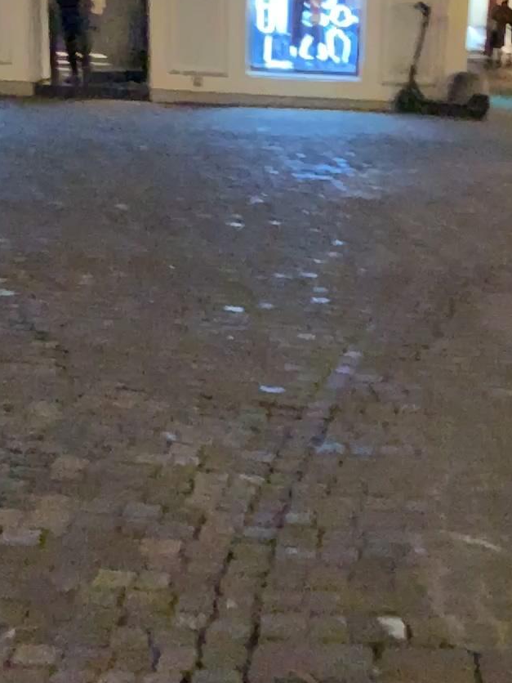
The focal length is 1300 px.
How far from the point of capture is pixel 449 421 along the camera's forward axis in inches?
159

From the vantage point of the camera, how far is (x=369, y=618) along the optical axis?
2.76m

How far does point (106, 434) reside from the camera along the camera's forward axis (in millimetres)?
3854

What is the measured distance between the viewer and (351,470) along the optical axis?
3.62m

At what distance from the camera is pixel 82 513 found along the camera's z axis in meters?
3.29

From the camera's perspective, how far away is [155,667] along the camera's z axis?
2559mm
